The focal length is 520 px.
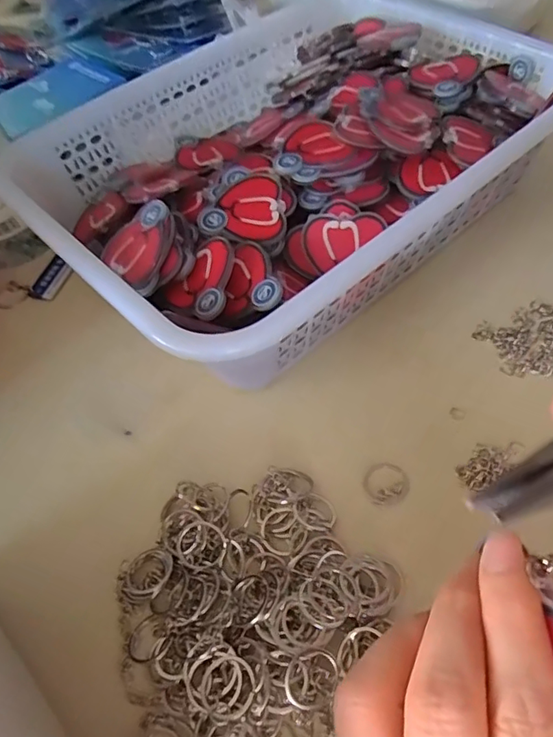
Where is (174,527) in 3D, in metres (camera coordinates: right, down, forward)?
(-0.053, 0.084, 0.273)

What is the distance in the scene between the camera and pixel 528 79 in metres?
0.387

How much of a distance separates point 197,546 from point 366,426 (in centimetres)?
11.8

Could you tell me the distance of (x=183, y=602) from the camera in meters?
0.248

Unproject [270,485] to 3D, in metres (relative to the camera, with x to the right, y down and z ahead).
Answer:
(-0.003, 0.065, 0.281)

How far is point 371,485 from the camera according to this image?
28.1 centimetres

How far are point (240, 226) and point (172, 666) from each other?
0.801 ft

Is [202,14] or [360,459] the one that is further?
[202,14]

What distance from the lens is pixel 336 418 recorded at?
1.025ft

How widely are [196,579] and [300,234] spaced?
8.29 inches

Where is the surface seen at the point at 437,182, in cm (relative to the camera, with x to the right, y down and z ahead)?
(10.4, -11.8, 33.9)

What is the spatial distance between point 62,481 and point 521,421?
271mm

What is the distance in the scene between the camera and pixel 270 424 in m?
0.312

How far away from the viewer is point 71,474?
0.314 meters

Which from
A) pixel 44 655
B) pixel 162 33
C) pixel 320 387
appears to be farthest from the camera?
pixel 162 33

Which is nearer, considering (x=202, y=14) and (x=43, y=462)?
(x=43, y=462)

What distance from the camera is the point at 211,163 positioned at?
405 millimetres

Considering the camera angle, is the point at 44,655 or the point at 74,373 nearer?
the point at 44,655

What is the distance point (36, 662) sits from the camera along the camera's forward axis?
0.241 metres

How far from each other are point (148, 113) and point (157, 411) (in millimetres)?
245

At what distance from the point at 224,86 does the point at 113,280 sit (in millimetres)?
248

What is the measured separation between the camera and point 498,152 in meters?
0.310

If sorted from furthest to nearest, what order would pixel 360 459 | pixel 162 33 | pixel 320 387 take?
pixel 162 33 → pixel 320 387 → pixel 360 459
